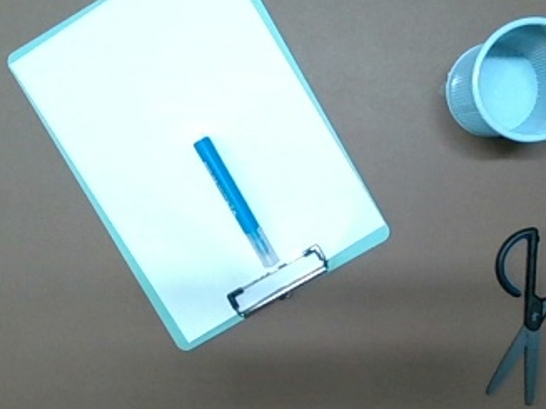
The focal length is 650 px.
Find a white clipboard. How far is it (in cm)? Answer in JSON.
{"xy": [176, 59], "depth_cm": 56.9}
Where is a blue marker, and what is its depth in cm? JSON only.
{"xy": [206, 149], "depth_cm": 56.3}
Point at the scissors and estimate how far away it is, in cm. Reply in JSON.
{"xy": [525, 346], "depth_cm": 59.0}
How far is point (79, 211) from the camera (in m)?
0.587
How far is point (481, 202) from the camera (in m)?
0.579
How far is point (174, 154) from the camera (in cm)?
57.8
